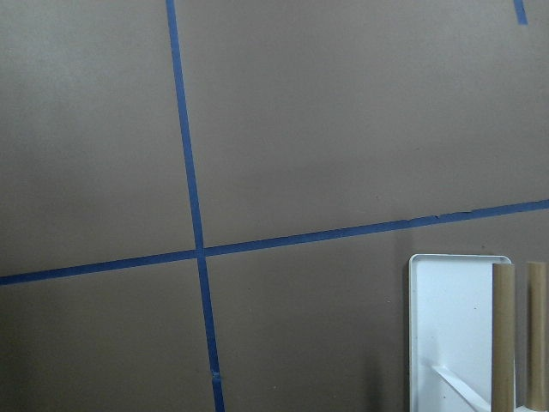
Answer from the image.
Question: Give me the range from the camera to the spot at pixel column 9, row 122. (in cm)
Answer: About 47.5 centimetres from the camera.

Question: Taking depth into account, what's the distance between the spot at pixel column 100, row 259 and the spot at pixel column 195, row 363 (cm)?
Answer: Roughly 15.8 centimetres.

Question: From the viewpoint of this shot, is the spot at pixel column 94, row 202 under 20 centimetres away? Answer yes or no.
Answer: No.

